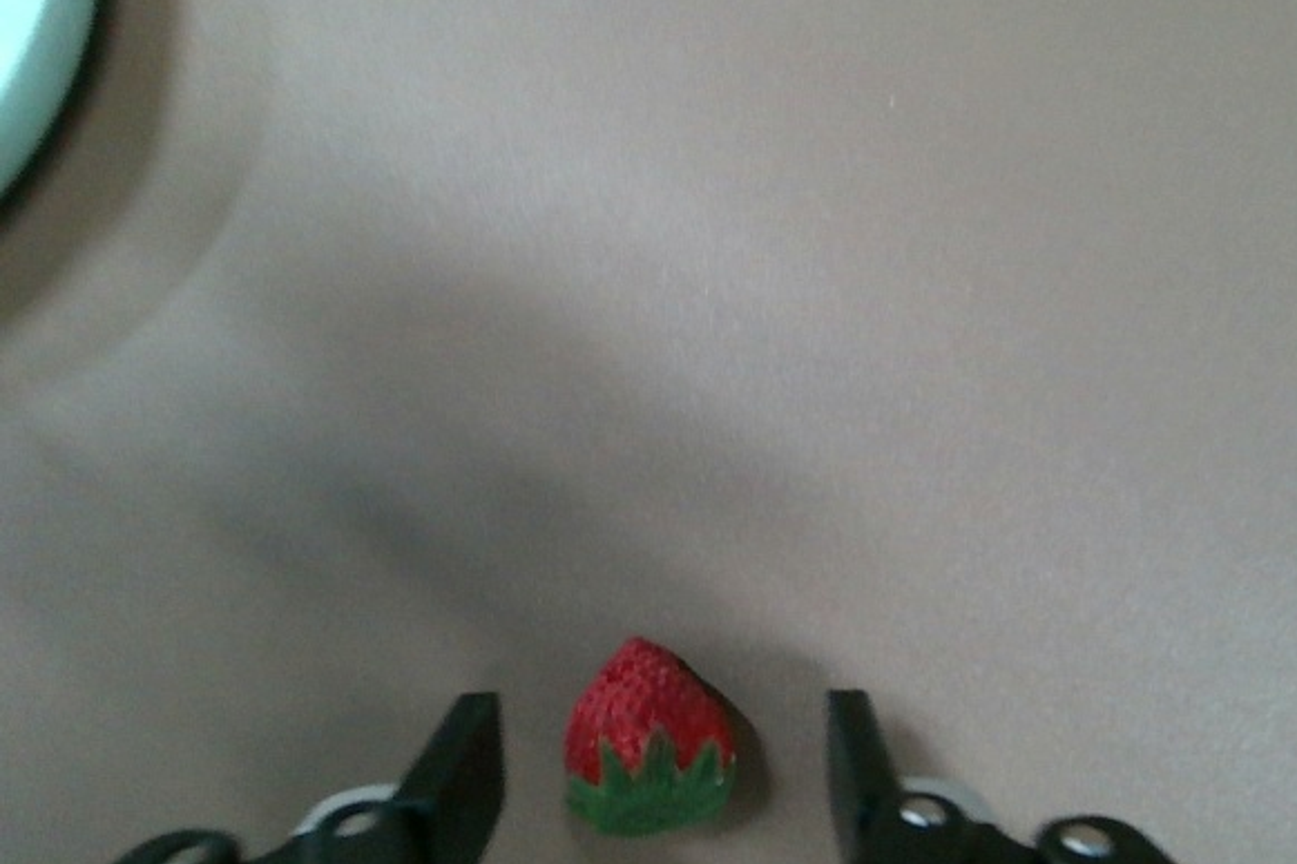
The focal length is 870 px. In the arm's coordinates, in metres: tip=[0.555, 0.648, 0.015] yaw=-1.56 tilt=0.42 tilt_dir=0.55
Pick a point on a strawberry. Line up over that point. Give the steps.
Strawberry: pixel (650, 771)
Spot straight below the gripper: (663, 728)
Offset right in the image ≈ -0.001 m
Offset up in the image ≈ -0.007 m
Image right, in the arm's axes = (cos(yaw), sin(yaw)) = (cos(-1.56), sin(-1.56)) = (0.011, -1.000)
Image up, in the arm's axes = (-sin(yaw), cos(yaw)) = (1.000, 0.011)
Move = offset right × image right + offset up × image up = -0.001 × (0.011, -1.000) + (-0.007) × (1.000, 0.011) = (-0.007, 0.001) m
Goal = tip + move = (0.555, 0.648) + (-0.007, 0.001) = (0.548, 0.649) m
Distance to move = √((-0.007)² + 0.001²) = 0.007 m
Already lined up (within 0.02 m)? 0.007 < 0.02, so yes
